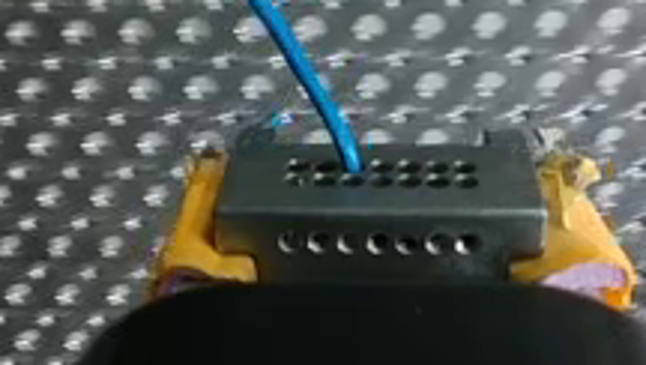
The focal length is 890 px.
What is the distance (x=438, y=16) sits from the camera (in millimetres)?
291

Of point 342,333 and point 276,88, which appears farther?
point 276,88

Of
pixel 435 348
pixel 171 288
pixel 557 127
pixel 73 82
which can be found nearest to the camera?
pixel 435 348

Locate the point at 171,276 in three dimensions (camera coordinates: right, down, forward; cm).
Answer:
(-2.0, 1.2, 11.9)

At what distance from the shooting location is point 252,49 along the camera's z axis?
1.001 feet

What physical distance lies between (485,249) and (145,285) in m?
0.243

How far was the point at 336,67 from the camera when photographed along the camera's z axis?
302 mm

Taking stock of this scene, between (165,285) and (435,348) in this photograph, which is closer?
(435,348)

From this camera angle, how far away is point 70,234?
34.2cm

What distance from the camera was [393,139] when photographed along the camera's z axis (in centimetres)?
30.9

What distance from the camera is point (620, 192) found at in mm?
304

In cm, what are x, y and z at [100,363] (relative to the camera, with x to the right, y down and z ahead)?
(-2.0, 1.6, 8.4)

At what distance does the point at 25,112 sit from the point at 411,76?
139mm

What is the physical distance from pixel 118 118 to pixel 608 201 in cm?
17.5

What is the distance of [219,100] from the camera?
1.028 ft

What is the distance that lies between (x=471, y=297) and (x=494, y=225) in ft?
0.112

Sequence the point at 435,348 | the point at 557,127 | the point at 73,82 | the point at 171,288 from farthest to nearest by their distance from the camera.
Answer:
the point at 73,82 → the point at 557,127 → the point at 171,288 → the point at 435,348

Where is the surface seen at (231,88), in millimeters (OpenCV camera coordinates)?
(-32, -33, 311)

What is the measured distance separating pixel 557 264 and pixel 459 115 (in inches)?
7.41

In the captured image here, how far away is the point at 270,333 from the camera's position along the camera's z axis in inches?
3.27

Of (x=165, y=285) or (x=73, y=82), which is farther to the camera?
(x=73, y=82)

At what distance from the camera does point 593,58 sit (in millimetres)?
288

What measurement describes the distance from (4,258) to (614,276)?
0.923 ft
